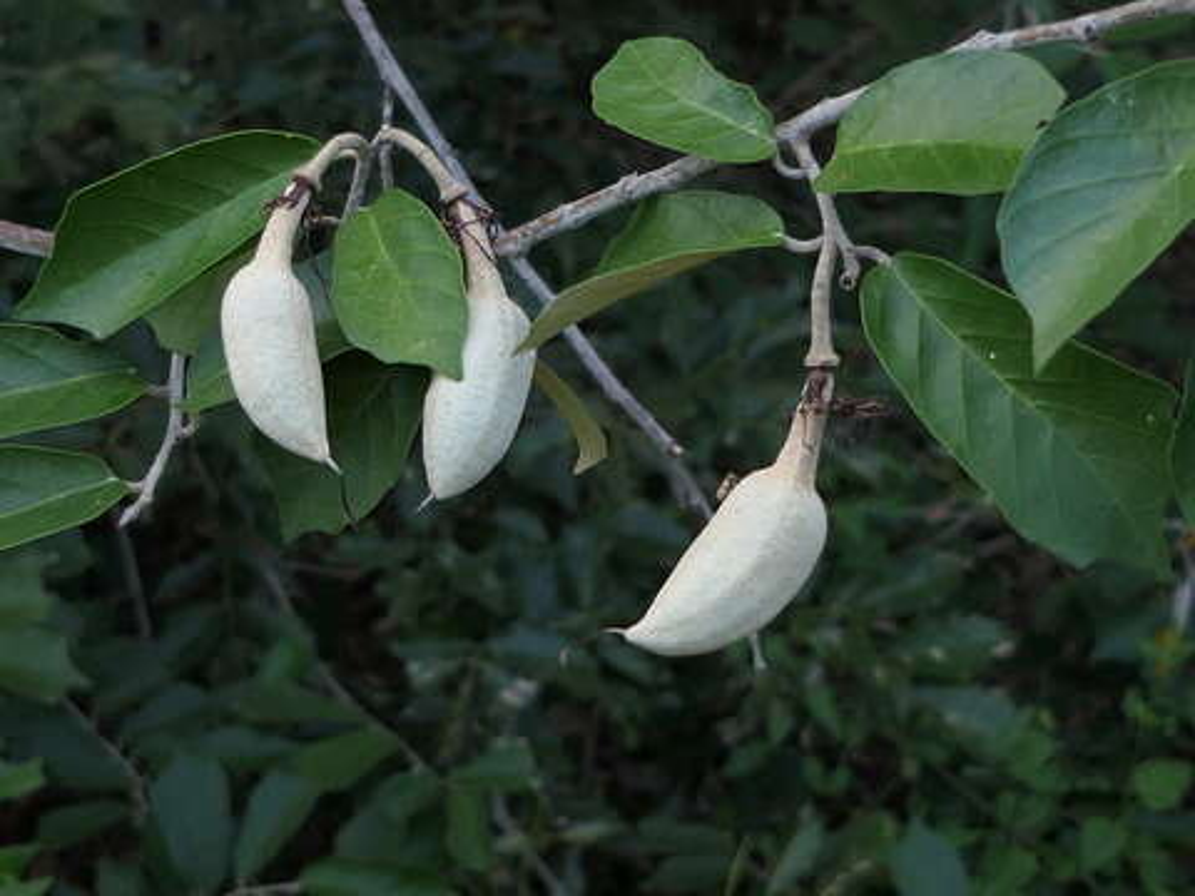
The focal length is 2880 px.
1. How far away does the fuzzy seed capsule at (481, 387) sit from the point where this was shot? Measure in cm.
It's roughly 57.1cm from the lens.
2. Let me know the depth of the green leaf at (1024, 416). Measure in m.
It's 0.577m away.
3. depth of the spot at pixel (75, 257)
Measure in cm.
That's 63.5cm.
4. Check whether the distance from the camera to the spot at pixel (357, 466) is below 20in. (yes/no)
No
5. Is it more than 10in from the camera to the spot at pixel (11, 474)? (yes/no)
Yes
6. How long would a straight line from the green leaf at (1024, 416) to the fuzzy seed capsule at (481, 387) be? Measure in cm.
Somewhere around 10.9cm.
